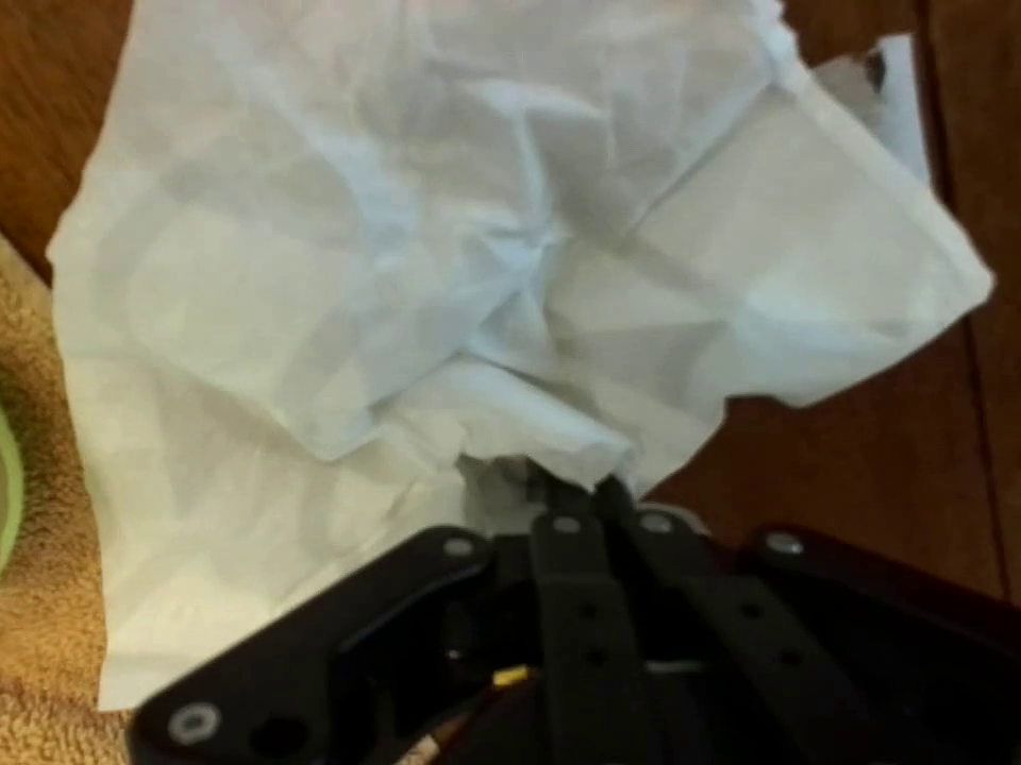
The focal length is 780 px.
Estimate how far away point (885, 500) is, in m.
0.175
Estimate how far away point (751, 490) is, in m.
0.173
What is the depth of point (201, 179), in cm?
13.0
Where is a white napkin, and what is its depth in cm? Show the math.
Location: (470, 226)
Edge pixels: (67, 381), (805, 71)
Apparent size = √((805 − 67)² + (381 − 71)²) = 800 px
Actual size ≈ 13.8 cm
Depth = focal length × actual size ÷ apparent size = 780 × 13.8 ÷ 800 = 13.5 cm
